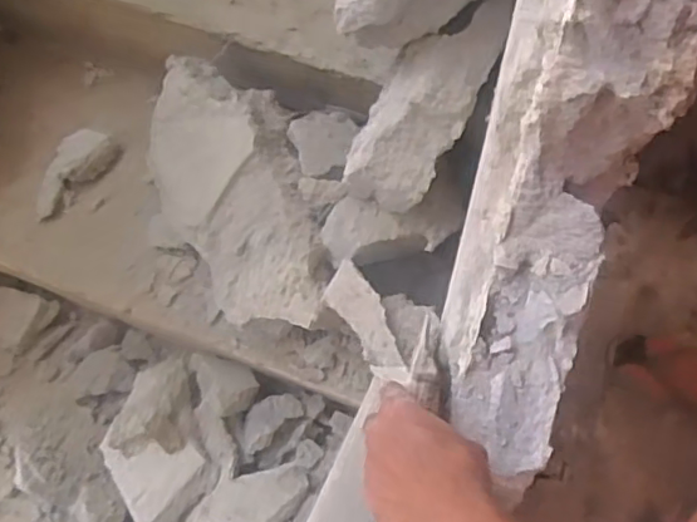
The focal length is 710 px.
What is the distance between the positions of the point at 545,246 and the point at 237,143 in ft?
1.276

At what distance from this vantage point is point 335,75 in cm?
84.5

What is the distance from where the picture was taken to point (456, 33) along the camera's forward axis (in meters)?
0.717

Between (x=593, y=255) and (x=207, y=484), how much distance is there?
59.7 cm

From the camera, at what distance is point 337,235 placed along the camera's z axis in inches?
29.86

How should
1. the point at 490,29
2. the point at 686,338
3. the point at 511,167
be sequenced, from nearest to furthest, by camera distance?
the point at 511,167 → the point at 490,29 → the point at 686,338

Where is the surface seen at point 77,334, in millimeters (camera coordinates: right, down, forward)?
(-421, 114, 1098)

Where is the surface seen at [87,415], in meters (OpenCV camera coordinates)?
(-0.378, 0.225, 1.024)

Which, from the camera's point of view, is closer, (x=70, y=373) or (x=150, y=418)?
(x=150, y=418)

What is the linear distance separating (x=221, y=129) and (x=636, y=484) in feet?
2.733

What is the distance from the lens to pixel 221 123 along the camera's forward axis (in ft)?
2.615

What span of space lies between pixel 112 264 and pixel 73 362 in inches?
7.95

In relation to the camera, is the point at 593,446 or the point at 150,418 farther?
the point at 593,446

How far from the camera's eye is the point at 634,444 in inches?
44.63

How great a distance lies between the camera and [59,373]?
3.539ft

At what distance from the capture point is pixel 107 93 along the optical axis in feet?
3.409

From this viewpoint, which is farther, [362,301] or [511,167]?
[362,301]

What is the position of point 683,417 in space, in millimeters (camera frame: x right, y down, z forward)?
(547, 255, 1151)

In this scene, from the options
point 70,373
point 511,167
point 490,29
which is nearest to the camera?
point 511,167

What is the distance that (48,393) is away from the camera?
1079 mm

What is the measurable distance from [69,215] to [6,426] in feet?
1.148

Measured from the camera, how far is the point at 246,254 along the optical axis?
814 mm

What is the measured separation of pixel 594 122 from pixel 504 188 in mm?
91
